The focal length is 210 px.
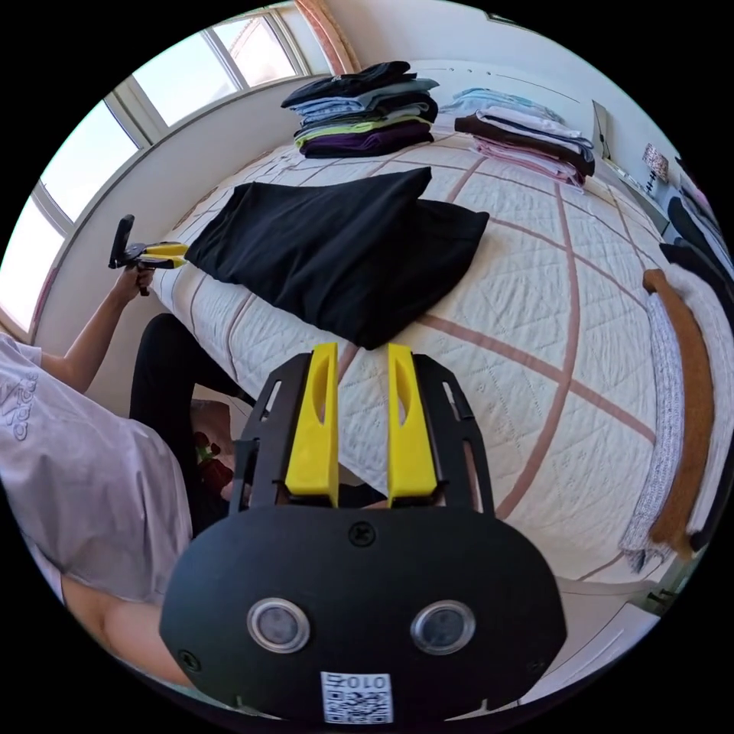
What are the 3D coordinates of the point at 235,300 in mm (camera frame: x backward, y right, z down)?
(-252, -180, -100)

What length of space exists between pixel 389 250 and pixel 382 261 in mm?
17

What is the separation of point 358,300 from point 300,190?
28.2cm

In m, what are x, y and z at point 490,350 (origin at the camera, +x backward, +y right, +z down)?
(-0.153, 0.099, -0.019)

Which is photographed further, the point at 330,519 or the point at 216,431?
the point at 216,431

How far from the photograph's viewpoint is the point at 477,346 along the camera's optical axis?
15.7 centimetres

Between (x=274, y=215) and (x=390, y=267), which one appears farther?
(x=274, y=215)

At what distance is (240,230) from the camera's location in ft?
0.889

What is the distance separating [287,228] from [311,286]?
11.4cm

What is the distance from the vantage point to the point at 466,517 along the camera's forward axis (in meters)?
0.046

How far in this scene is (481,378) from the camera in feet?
0.491

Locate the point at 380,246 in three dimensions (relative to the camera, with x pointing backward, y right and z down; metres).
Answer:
(-0.173, 0.012, -0.114)

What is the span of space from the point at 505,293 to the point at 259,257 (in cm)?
26.6

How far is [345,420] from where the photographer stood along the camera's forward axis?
0.179 m

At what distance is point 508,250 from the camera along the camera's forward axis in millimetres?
180

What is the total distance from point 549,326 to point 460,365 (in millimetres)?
95

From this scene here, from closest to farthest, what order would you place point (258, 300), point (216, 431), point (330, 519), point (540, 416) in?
point (330, 519), point (540, 416), point (258, 300), point (216, 431)

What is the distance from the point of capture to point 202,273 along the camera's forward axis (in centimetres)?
30.9

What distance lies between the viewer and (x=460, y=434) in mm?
73

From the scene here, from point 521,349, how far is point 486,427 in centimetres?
7.0

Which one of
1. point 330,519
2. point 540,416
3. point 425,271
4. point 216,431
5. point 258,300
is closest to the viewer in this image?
point 330,519

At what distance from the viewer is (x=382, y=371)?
172mm

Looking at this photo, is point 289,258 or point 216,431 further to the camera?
point 216,431
